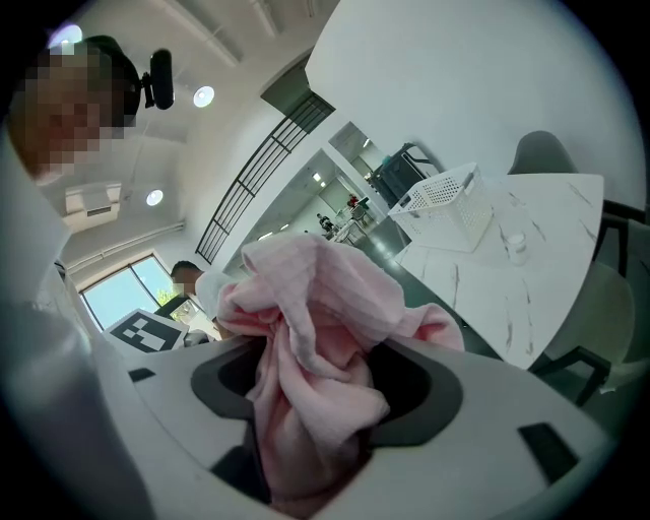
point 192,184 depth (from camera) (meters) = 3.84
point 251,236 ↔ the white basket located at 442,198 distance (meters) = 5.30
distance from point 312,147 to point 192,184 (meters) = 4.06
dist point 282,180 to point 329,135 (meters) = 1.64
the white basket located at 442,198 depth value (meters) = 0.58
